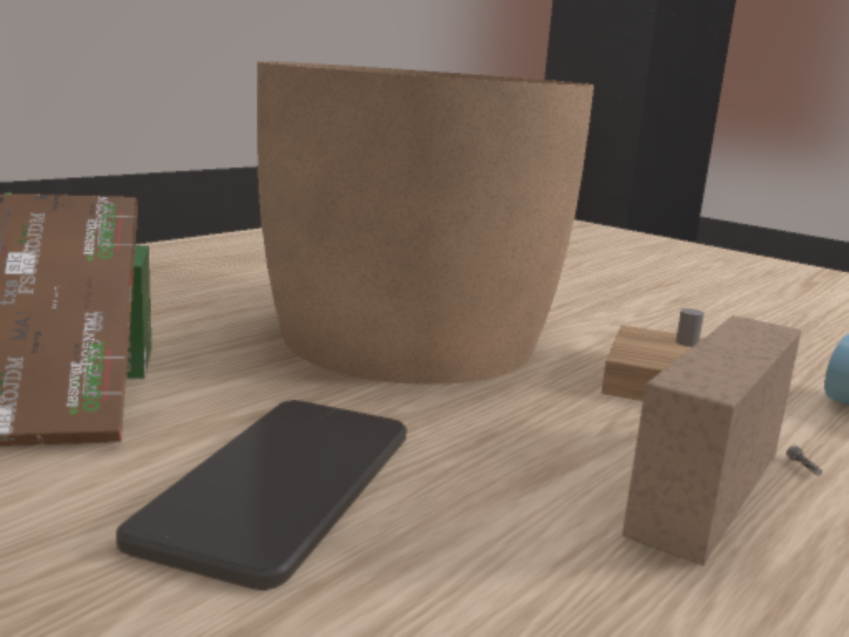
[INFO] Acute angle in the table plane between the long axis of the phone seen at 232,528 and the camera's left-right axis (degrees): 72
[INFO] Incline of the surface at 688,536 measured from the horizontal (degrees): 90
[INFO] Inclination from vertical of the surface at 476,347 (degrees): 14
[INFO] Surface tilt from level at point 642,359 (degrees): 2
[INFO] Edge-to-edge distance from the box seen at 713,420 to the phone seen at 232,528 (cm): 11
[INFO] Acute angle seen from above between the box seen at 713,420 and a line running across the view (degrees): 56
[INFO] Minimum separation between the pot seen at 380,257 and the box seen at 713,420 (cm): 11
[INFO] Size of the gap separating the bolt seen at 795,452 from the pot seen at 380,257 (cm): 16
